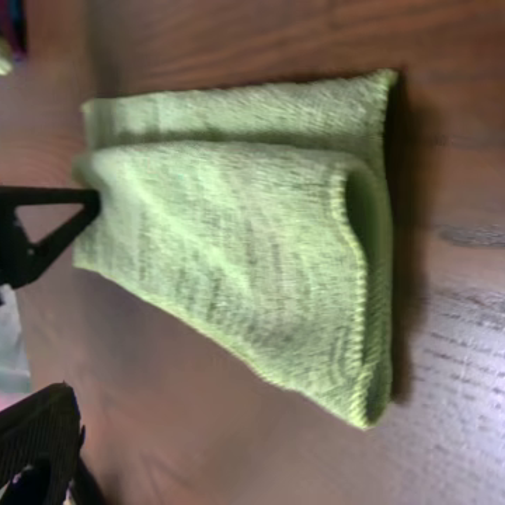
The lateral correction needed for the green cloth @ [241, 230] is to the left.
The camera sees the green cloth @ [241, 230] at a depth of 18.6 centimetres.
